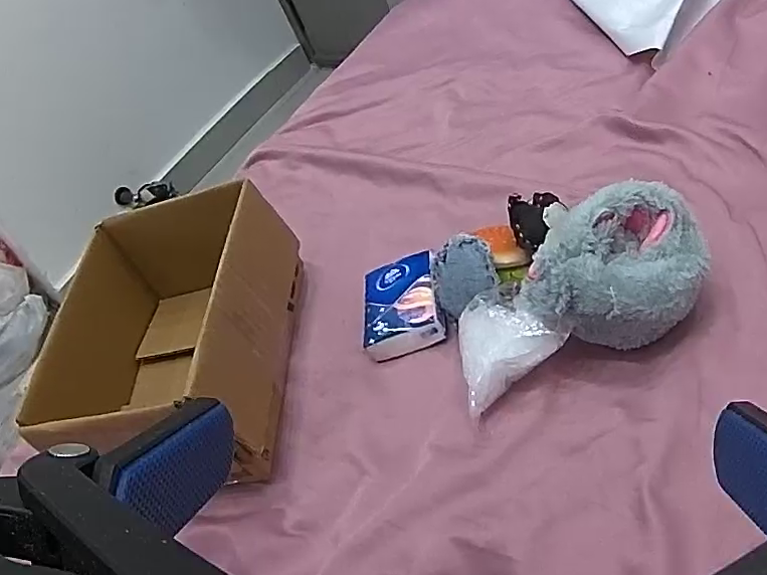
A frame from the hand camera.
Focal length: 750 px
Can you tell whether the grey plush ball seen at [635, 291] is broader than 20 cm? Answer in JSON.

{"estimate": false}

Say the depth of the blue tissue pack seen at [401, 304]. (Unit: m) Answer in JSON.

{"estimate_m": 0.467}

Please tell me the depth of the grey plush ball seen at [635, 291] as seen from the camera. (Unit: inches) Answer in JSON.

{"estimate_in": 14.2}

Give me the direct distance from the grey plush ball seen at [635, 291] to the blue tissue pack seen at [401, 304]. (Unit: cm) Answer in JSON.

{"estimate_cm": 16.4}

